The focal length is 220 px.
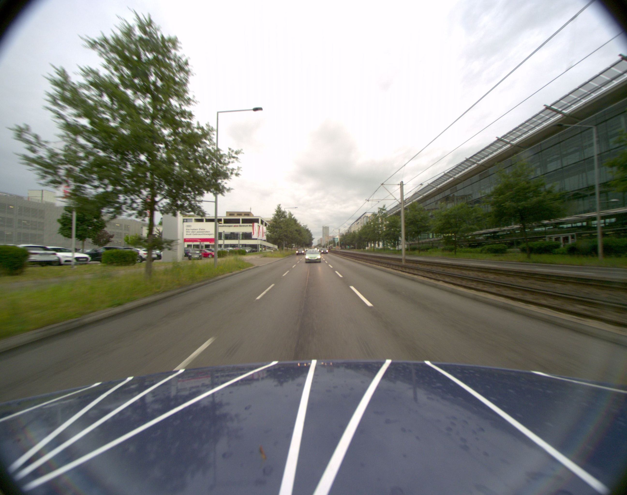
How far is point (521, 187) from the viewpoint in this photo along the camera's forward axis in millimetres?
21000

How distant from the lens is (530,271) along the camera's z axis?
43.4 feet

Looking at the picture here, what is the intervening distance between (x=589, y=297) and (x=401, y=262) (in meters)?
15.4

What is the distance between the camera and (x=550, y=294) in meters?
7.18

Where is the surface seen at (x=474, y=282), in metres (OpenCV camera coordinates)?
(7.05, 1.42, 9.70)

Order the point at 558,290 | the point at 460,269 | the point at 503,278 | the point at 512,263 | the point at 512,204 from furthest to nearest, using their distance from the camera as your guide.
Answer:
the point at 512,263 > the point at 512,204 > the point at 460,269 > the point at 503,278 > the point at 558,290

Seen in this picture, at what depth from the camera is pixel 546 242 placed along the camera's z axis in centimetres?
2717

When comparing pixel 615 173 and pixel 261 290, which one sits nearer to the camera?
pixel 261 290

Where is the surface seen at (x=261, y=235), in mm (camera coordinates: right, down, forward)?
(-14942, -3937, 61361)

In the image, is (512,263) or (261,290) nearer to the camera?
(261,290)

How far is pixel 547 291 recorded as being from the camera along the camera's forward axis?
7.72m

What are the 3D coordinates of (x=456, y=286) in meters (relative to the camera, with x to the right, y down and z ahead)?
(5.55, 1.44, 8.63)

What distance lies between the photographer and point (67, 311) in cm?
496

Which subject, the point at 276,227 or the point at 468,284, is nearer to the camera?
the point at 468,284

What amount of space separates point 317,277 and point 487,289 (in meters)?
7.62

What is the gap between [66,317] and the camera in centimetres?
486

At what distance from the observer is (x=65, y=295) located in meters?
6.52

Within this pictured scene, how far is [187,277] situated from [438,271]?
14.5 m

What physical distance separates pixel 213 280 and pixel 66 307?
585 centimetres

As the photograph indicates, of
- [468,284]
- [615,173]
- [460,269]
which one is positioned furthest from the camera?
[615,173]

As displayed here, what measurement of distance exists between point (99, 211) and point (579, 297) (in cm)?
1567

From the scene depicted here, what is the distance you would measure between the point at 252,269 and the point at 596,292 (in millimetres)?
17840

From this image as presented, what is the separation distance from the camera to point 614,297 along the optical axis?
6286 mm
